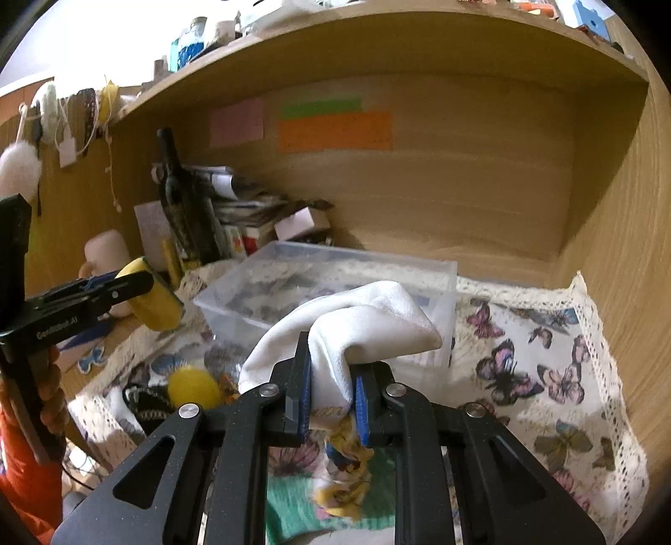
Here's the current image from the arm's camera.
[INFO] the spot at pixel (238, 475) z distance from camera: 1.7 inches.
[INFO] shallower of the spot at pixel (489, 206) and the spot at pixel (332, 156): The spot at pixel (489, 206).
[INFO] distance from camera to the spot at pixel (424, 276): 12.0 inches.
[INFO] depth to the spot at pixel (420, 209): 15.3 inches.
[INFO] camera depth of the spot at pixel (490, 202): 13.1 inches.
